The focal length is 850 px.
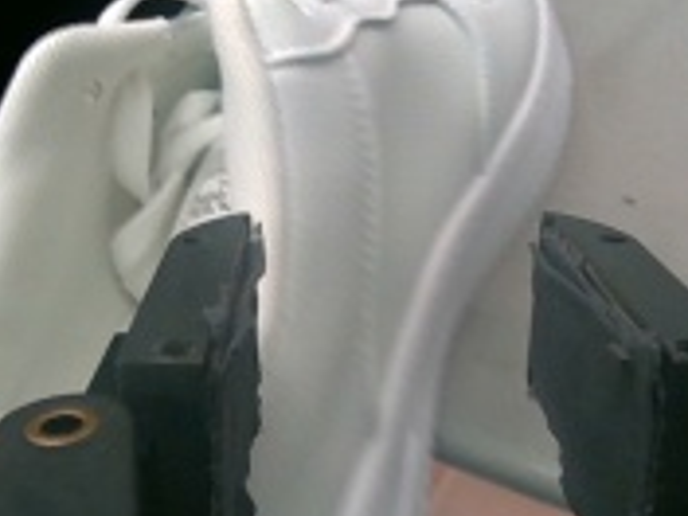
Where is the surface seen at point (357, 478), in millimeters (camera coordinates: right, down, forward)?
(2, 40, 155)

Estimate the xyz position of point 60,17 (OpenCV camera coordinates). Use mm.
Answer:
(-432, -366, 1271)

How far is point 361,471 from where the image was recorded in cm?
15.8

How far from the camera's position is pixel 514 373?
196 millimetres

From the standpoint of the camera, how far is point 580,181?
9.23 inches

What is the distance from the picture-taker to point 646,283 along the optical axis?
8.8 cm

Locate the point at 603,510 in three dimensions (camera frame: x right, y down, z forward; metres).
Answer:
(0.026, 0.025, 0.087)

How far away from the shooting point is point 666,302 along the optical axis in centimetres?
8.4

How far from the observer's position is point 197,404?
0.249ft

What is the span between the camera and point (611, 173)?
0.231 meters

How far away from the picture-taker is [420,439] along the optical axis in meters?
0.170

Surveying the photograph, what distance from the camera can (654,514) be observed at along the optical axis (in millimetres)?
79
